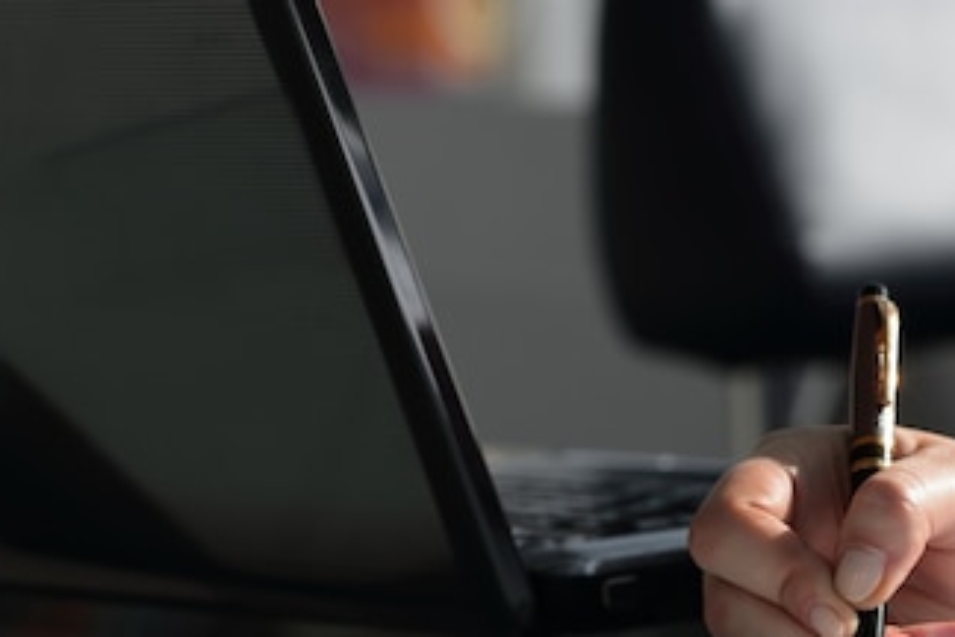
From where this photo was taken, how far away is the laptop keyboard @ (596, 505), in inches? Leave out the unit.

66.9

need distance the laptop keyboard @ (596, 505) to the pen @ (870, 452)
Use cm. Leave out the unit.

33.3

